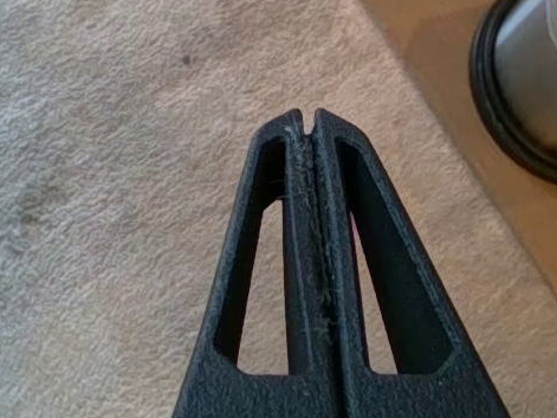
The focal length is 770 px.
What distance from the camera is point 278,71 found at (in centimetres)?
76.4

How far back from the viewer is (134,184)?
72.3 centimetres

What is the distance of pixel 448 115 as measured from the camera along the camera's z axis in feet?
2.546

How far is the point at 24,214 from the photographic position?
706mm

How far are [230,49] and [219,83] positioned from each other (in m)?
0.039

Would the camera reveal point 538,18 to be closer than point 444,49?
Yes

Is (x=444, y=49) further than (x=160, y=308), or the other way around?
(x=444, y=49)

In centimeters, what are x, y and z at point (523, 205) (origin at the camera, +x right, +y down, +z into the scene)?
(23.5, -0.4, 76.0)

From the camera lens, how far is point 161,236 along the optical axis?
715 mm

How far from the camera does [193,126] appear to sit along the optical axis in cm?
74.2

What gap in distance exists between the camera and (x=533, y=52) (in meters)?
0.695

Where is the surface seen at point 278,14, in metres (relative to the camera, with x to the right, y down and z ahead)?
(-0.001, -0.196, 0.778)

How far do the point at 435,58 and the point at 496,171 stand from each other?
0.423ft

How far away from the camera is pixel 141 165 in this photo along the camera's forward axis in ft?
2.389

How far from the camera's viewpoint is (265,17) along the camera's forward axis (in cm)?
77.6

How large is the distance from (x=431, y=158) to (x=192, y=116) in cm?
23.5

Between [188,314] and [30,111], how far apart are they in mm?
245

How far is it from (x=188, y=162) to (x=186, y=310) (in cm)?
13.9

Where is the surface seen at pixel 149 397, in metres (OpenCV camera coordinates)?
(-0.114, 0.166, 0.684)

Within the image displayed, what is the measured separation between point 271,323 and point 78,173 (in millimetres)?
228
